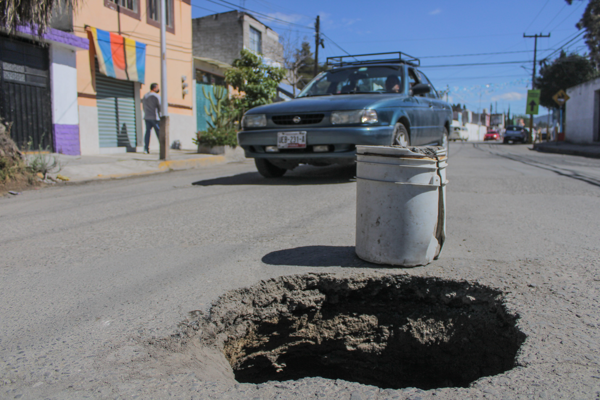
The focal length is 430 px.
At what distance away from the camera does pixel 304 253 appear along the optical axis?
2824 millimetres

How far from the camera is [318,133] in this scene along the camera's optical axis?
529 centimetres

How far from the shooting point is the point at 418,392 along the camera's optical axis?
4.70 ft

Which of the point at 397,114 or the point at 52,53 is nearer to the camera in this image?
the point at 397,114

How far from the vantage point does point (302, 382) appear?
1.51 meters

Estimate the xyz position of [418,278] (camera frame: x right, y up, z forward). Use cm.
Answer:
(65, -43, 236)

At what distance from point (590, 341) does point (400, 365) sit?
89cm

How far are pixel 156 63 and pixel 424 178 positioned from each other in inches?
521

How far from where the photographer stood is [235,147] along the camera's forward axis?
11172 mm

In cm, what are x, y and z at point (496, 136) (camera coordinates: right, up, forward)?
(2614, 845, 5656)

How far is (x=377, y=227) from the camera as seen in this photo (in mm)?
2426

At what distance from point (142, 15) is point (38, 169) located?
8549mm

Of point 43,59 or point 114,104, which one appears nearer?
point 43,59

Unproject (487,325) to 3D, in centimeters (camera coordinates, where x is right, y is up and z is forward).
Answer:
(91, -61, 206)

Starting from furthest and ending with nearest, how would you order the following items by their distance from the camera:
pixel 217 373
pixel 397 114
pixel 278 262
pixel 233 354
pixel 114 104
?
pixel 114 104
pixel 397 114
pixel 278 262
pixel 233 354
pixel 217 373

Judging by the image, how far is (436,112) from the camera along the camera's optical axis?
7227 millimetres

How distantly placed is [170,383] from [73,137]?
10714 mm

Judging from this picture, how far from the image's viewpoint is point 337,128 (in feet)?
17.1

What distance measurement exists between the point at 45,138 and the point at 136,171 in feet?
11.8

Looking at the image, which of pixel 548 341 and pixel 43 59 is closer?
pixel 548 341

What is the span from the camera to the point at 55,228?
369cm

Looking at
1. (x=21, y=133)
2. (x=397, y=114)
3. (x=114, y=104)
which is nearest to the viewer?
(x=397, y=114)

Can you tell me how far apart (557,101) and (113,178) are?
2362cm
